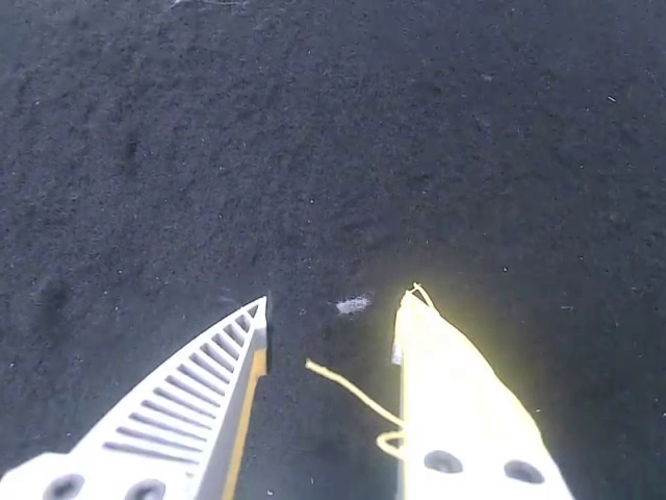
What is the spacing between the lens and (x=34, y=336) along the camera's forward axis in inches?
6.99

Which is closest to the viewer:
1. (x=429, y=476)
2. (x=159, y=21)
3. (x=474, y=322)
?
(x=429, y=476)

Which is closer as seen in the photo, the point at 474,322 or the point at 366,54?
the point at 474,322

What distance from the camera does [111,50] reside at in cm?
23.7

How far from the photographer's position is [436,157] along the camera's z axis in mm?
223

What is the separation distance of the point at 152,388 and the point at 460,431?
0.057 meters

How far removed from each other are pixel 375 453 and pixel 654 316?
12.9 cm

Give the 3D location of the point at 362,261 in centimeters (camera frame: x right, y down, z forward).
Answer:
(1.8, 0.7, 19.8)

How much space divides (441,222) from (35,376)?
17.1cm

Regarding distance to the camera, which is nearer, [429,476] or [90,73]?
[429,476]

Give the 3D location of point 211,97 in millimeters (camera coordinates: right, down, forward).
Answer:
(-52, -71, 229)

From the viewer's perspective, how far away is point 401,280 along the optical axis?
0.195m

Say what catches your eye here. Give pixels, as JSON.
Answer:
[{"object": "yellow thread", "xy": [354, 391]}]

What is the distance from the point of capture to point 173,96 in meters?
0.228

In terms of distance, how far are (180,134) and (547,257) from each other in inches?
6.79

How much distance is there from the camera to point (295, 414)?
0.562 ft

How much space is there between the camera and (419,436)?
8.2 centimetres

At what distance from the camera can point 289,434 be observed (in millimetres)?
168
